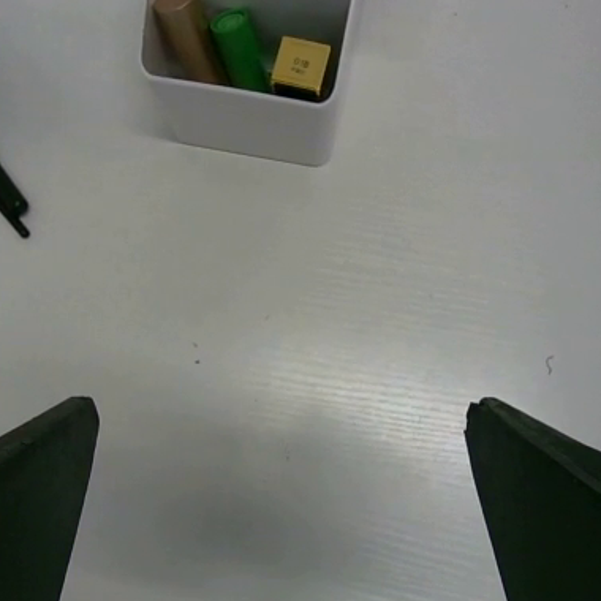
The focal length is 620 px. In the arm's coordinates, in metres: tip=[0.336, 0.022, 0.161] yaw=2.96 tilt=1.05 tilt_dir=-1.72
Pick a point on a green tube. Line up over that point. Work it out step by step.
Green tube: at (233, 29)
Spot straight below the gripper: (301, 428)
Offset right in the picture ≈ -0.029 m
Offset up in the picture ≈ 0.184 m
Picture right, in the arm's axes = (cos(yaw), sin(yaw)) = (cos(2.96), sin(2.96)) = (-0.984, 0.181)
Picture up, in the arm's axes = (-sin(yaw), cos(yaw)) = (-0.181, -0.984)
Move = offset right * picture right + offset up * picture up = -0.029 * (-0.984, 0.181) + 0.184 * (-0.181, -0.984) = (-0.005, -0.186) m
Target = tip + move = (0.336, 0.022) + (-0.005, -0.186) = (0.331, -0.164) m
Length of the move = sqrt((-0.005)^2 + (-0.186)^2) = 0.186 m
Lined up before moving (within 0.02 m)? 0.186 >= 0.02, so no
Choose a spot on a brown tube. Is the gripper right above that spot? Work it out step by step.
Brown tube: at (179, 11)
Spot straight below the gripper: (301, 428)
Offset right in the picture ≈ -0.051 m
Offset up in the picture ≈ 0.185 m
Picture right, in the arm's axes = (cos(yaw), sin(yaw)) = (cos(2.96), sin(2.96)) = (-0.984, 0.181)
Picture up, in the arm's axes = (-sin(yaw), cos(yaw)) = (-0.181, -0.984)
Move = offset right * picture right + offset up * picture up = -0.051 * (-0.984, 0.181) + 0.185 * (-0.181, -0.984) = (0.017, -0.191) m
Target = tip + move = (0.336, 0.022) + (0.017, -0.191) = (0.353, -0.169) m
Length of the move = sqrt(0.017^2 + (-0.191)^2) = 0.192 m
Lined up (within 0.02 m)? 0.192 >= 0.02, so no
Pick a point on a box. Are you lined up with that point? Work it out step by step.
Box: at (228, 119)
Spot straight below the gripper: (301, 428)
Offset right in the picture ≈ -0.034 m
Offset up in the picture ≈ 0.151 m
Picture right, in the arm's axes = (cos(yaw), sin(yaw)) = (cos(2.96), sin(2.96)) = (-0.984, 0.181)
Picture up, in the arm's axes = (-sin(yaw), cos(yaw)) = (-0.181, -0.984)
Move = offset right * picture right + offset up * picture up = -0.034 * (-0.984, 0.181) + 0.151 * (-0.181, -0.984) = (0.006, -0.155) m
Target = tip + move = (0.336, 0.022) + (0.006, -0.155) = (0.342, -0.133) m
Length of the move = sqrt(0.006^2 + (-0.155)^2) = 0.155 m
Lined up (within 0.02 m)? 0.155 >= 0.02, so no
